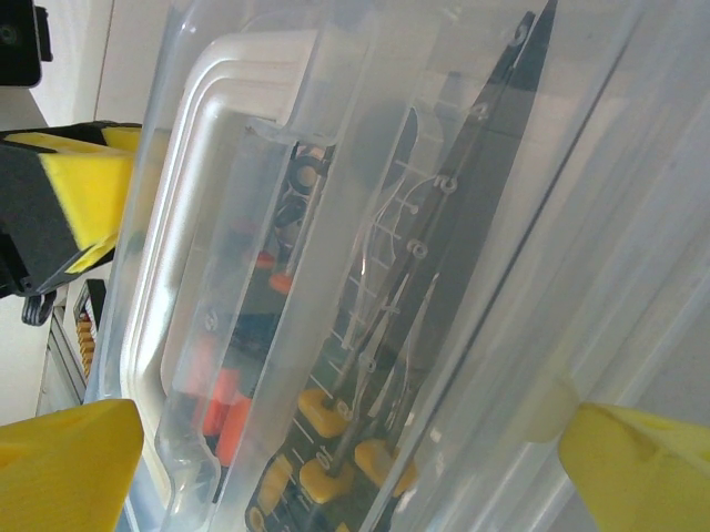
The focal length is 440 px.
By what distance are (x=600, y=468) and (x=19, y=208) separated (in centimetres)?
19.4

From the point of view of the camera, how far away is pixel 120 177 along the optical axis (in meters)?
0.157

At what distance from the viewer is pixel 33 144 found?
16.0 cm

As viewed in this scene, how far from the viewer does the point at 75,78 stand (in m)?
0.576

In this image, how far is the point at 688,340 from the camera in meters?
0.136

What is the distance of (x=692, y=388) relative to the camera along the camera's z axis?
136mm

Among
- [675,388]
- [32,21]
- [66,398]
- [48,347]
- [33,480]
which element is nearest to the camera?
[33,480]

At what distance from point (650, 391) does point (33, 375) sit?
2.837ft

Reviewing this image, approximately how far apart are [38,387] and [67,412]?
824 millimetres

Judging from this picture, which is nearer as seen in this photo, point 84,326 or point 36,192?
point 36,192

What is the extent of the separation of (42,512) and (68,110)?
667 millimetres

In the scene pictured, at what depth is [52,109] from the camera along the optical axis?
1.885 ft

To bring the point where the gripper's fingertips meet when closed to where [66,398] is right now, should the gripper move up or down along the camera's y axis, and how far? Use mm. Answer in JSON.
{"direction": "down", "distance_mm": 162}

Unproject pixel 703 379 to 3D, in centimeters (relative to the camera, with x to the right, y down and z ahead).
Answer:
(11.0, 3.6, 13.5)

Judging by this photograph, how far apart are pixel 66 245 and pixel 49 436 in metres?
0.103

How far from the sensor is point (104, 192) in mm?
155

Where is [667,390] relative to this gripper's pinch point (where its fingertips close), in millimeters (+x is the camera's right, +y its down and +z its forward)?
(101, 7, 46)

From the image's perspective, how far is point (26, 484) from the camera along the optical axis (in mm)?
63

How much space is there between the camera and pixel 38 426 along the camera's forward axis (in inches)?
3.03

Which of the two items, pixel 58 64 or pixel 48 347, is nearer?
pixel 58 64

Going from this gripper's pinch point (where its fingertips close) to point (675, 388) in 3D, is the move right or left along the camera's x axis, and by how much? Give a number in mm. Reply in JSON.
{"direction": "right", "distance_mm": 103}

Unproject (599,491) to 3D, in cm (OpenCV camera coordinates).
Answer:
(5.0, 4.5, 8.7)

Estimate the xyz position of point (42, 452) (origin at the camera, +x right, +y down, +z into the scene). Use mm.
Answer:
(-49, 29, 68)

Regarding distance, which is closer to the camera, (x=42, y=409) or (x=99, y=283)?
(x=99, y=283)

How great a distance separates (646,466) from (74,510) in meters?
0.098

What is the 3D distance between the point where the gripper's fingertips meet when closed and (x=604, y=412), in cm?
4.9

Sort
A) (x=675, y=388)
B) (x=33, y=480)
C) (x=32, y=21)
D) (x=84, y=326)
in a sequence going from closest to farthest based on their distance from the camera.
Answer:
1. (x=33, y=480)
2. (x=675, y=388)
3. (x=32, y=21)
4. (x=84, y=326)
